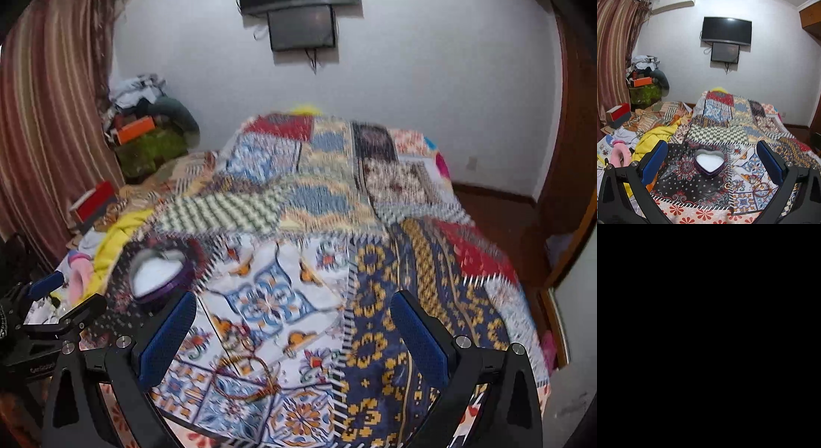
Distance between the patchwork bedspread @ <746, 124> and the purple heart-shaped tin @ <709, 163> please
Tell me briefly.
Looks like 15.0 inches.
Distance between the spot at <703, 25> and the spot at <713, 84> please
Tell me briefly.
Looks like 39.0 inches.
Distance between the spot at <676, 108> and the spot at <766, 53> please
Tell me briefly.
Looks like 60.1 inches.
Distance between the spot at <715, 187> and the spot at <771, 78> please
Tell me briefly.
Looks like 67.9 inches.
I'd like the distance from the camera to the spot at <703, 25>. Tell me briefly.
About 47.5 inches from the camera.
